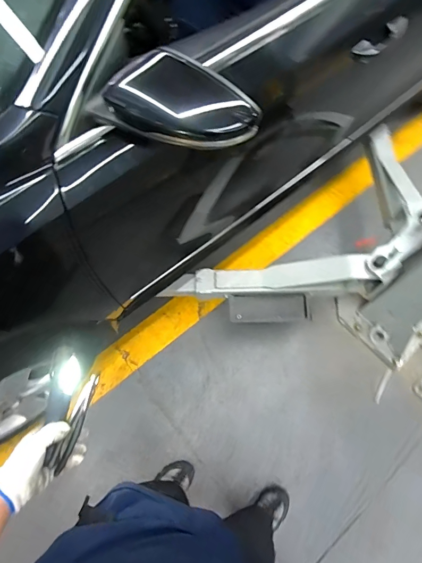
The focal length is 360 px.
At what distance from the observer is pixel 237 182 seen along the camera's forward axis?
1.343 metres

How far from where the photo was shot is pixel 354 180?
1998 mm

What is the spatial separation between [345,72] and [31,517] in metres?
1.842

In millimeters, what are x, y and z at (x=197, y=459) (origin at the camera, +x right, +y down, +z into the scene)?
(-53, 697, 1424)

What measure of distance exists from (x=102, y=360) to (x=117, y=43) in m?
1.207

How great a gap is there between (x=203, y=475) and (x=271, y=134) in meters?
1.288

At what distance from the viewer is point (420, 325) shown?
1.747 m

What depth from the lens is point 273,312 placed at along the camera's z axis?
1527mm

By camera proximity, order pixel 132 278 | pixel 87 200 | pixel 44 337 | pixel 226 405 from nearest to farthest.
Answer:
1. pixel 87 200
2. pixel 44 337
3. pixel 132 278
4. pixel 226 405

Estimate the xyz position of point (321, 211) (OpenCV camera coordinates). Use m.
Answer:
(0.595, -0.377, 1.958)

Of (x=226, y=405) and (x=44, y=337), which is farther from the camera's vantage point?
(x=226, y=405)

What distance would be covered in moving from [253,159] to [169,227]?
395 millimetres

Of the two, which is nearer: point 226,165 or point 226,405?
point 226,165

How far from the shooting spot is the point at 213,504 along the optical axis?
1.335 metres

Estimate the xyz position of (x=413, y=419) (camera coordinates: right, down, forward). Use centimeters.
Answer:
(89.5, 60.8, 160.7)

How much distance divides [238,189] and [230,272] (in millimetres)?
345

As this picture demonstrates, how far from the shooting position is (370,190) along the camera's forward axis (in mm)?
1967

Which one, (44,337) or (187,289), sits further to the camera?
(187,289)

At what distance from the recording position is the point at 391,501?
4.820 ft

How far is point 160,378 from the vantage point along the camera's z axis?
5.133 feet

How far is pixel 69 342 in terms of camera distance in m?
1.132

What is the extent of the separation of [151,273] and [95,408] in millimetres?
632

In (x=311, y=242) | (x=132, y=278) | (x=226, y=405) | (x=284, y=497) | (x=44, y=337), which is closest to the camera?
(x=44, y=337)
